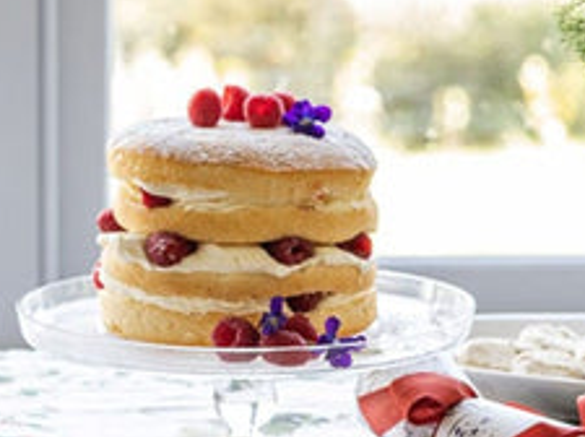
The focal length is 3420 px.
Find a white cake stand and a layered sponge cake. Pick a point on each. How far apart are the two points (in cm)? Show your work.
White cake stand: at (256, 373), depth: about 207.6 cm
Layered sponge cake: at (237, 225), depth: about 212.8 cm
Gap in the image plane: about 9.4 cm
Depth gap = 212.8 - 207.6 = 5.2 cm
Total distance = sqrt(gap in the image plane^2 + depth gap^2) = sqrt(9.4^2 + 5.2^2) = 10.7 cm
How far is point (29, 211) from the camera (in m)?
2.966
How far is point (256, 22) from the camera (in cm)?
300.4
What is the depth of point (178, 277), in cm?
213.6
